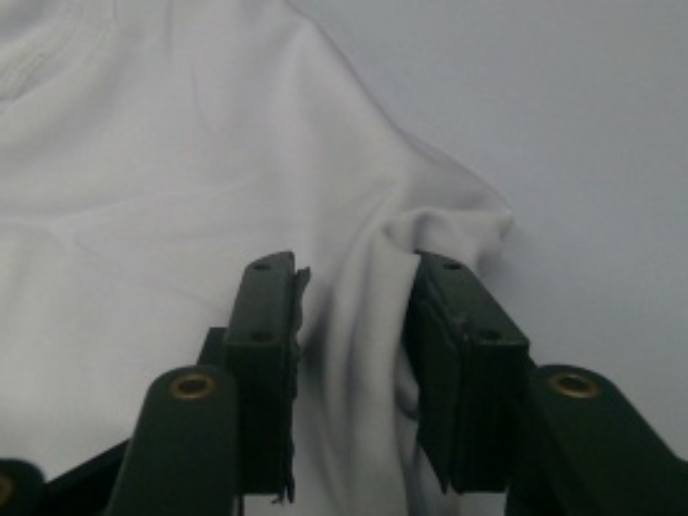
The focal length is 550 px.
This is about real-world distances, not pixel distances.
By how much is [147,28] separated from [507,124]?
0.098m

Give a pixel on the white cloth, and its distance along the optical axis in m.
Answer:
[26, 215], 0.111 m

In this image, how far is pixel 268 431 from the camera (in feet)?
0.232

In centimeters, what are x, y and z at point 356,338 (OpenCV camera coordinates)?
(0.2, 1.3, 8.9)

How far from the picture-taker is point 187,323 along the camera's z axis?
9.6 cm

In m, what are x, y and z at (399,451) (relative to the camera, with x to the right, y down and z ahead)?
(0.008, 0.030, 0.085)

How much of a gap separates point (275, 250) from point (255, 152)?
24mm

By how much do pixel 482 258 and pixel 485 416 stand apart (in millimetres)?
37

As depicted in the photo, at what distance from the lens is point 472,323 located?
0.074 m

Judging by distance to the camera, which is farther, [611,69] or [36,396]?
[611,69]

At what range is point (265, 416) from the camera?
7.1 centimetres

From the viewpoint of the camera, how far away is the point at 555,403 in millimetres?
64

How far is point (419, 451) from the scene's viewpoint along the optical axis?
0.282 ft

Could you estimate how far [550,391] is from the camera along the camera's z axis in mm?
67

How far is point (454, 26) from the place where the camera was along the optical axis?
17.1 centimetres

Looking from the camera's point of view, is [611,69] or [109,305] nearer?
[109,305]

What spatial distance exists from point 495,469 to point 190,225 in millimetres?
69

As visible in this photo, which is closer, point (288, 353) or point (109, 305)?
point (288, 353)
